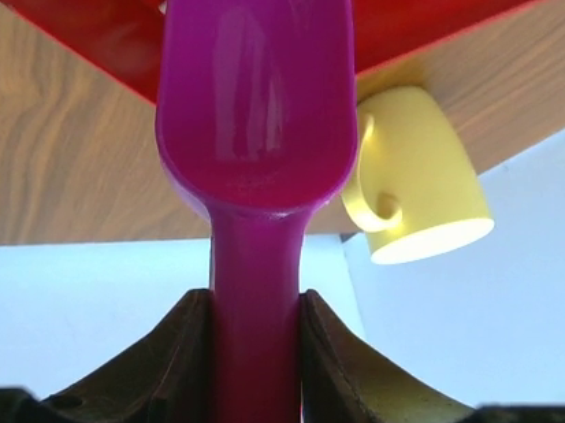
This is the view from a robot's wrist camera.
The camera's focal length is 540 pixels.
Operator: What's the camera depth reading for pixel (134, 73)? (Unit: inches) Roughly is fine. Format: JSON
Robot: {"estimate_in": 8}
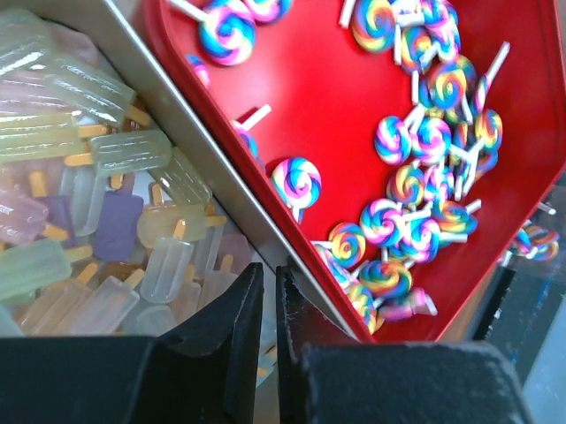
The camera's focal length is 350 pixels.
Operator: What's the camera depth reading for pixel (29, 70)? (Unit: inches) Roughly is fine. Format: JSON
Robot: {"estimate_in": 4}
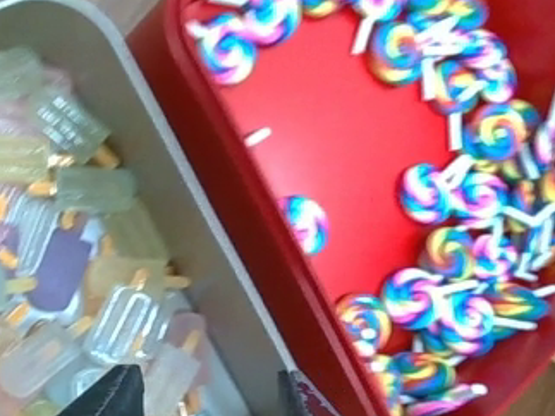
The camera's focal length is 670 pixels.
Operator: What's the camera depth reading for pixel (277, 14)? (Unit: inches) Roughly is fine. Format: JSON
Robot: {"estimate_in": 11}
